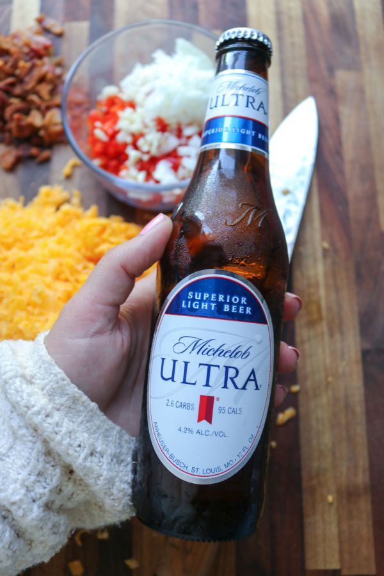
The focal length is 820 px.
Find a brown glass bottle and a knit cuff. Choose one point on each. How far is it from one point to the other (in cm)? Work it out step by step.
Brown glass bottle: at (241, 251), depth ≈ 38.5 cm
Knit cuff: at (79, 432), depth ≈ 40.0 cm
Difference in the image plane ≈ 11.8 cm
Depth difference = 40.0 − 38.5 = 1.5 cm
Total distance = √(difference in the image plane² + depth difference²) = √(11.8² + 1.5²) = 11.9 cm
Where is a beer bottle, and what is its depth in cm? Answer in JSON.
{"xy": [218, 319], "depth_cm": 37.4}
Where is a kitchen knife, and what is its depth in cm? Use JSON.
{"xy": [294, 165], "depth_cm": 51.6}
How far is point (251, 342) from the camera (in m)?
0.378
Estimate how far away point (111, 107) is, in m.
0.545
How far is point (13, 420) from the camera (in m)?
0.400
